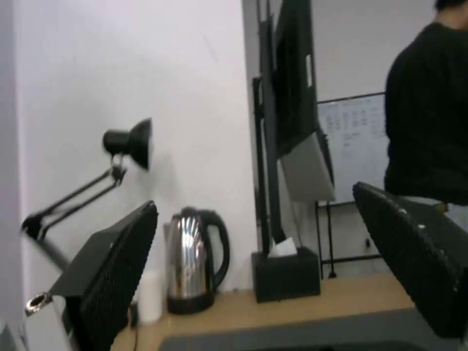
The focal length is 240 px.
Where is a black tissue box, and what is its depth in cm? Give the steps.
Position in the image: (290, 277)
Edge pixels: (253, 278), (319, 270)
Size in pixels = √((319 - 253)² + (278 - 270)²) = 66 px
Physical size ≈ 20.9 cm
Distance = focal length × physical size / size in pixels = 240 × 20.9 / 66 = 76.0 cm
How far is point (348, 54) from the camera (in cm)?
288.6
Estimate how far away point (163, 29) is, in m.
0.86
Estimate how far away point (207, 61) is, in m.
0.86
